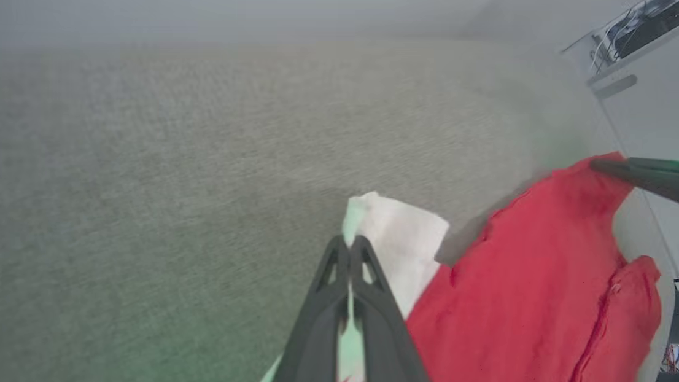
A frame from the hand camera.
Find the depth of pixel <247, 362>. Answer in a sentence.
Looking through the camera, pixel <247, 362> is about 140 millimetres away.
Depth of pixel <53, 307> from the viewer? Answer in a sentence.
The estimated depth of pixel <53, 307> from the camera is 121 millimetres.
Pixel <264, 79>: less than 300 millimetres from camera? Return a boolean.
true
